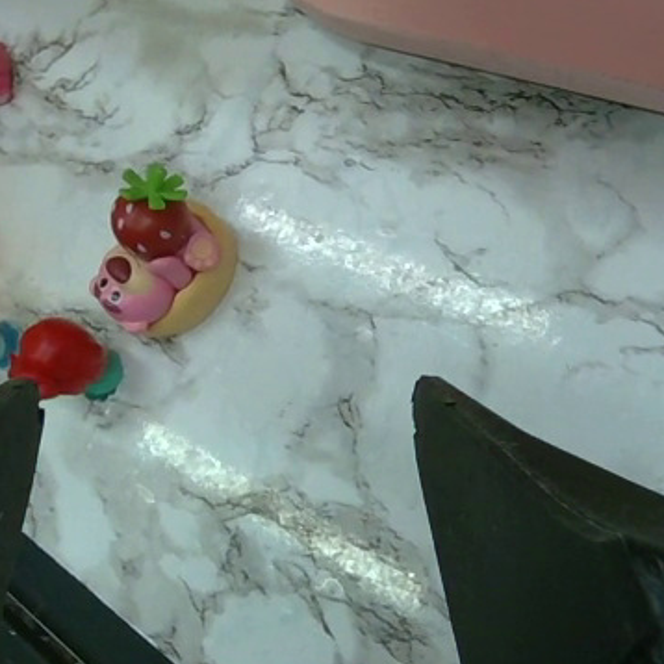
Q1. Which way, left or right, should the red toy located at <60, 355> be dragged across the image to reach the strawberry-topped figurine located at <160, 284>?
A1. right

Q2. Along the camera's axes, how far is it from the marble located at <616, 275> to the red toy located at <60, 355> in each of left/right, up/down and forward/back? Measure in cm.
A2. left 20.2 cm, down 3.1 cm, forward 4.5 cm

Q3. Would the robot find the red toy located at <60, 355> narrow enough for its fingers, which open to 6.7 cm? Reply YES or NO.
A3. YES

